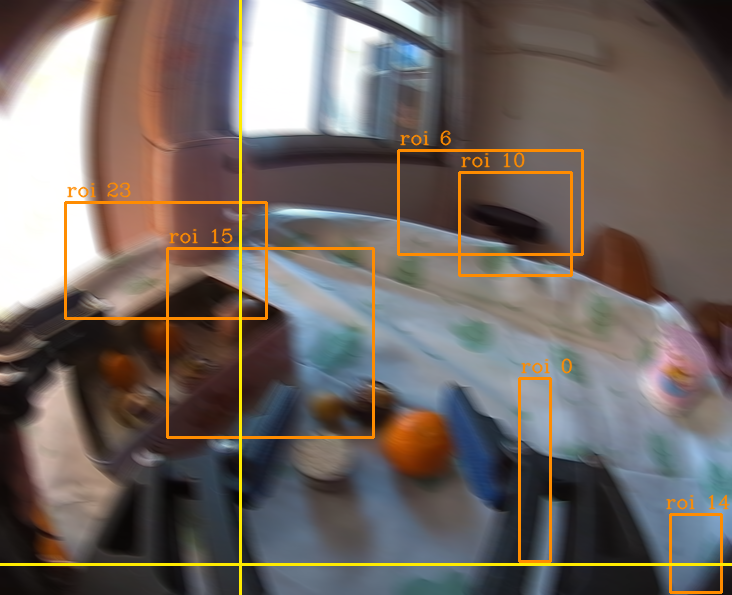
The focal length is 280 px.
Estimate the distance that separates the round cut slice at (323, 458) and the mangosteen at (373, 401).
6.0 cm

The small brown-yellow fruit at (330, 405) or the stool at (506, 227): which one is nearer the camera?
The small brown-yellow fruit

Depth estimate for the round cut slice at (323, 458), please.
14.5 cm

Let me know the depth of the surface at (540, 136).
161.6 cm

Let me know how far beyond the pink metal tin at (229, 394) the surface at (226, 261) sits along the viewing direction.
23.1 cm

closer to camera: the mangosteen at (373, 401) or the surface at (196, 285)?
The mangosteen at (373, 401)

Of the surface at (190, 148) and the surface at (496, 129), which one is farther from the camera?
The surface at (496, 129)

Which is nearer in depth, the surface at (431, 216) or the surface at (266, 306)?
The surface at (266, 306)

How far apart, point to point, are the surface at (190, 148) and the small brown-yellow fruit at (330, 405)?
42.0 cm

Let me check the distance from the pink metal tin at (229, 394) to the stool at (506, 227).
198.4 cm

